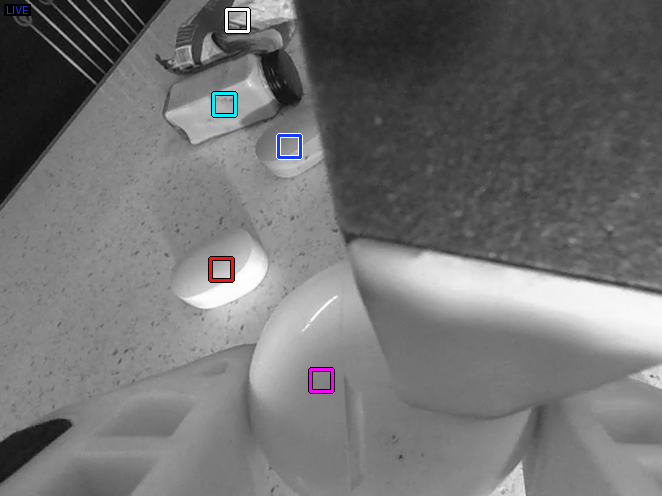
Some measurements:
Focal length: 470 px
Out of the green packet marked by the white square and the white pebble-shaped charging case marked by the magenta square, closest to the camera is the white pebble-shaped charging case.
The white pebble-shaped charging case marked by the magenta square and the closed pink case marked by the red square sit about 0.233 metres from each other.
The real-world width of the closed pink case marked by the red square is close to 0.040 metres.
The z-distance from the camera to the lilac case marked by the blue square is 0.326 metres.
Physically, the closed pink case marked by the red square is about 0.058 metres in length.
